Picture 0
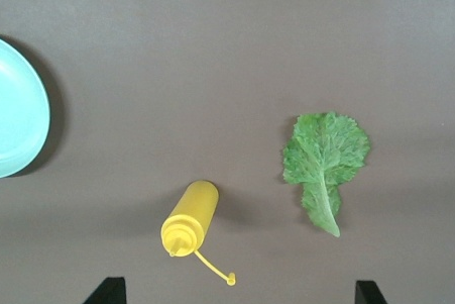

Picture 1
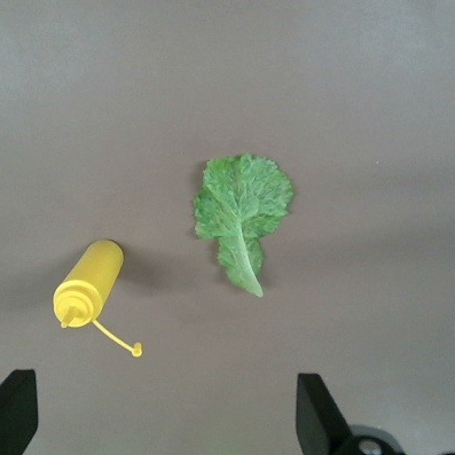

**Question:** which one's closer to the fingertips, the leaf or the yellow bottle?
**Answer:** the yellow bottle

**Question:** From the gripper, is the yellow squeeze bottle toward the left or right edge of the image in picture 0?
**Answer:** left

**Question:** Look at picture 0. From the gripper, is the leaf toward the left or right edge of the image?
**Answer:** right

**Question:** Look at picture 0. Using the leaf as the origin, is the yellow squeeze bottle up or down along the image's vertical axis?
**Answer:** down

